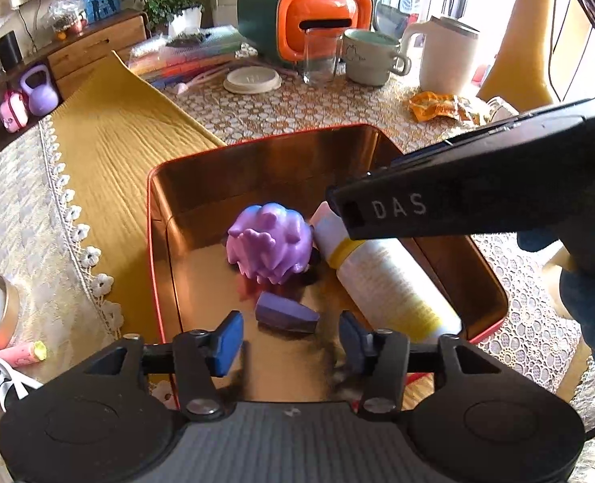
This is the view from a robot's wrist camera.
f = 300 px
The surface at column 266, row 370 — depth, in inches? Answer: About 7.0 in.
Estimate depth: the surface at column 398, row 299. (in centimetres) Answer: About 16.1 cm.
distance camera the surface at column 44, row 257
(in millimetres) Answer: About 216 mm.
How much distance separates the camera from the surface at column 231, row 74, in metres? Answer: About 0.400 m.
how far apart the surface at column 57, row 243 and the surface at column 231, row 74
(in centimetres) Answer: About 33.8 cm.
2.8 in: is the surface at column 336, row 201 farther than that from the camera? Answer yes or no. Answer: Yes.
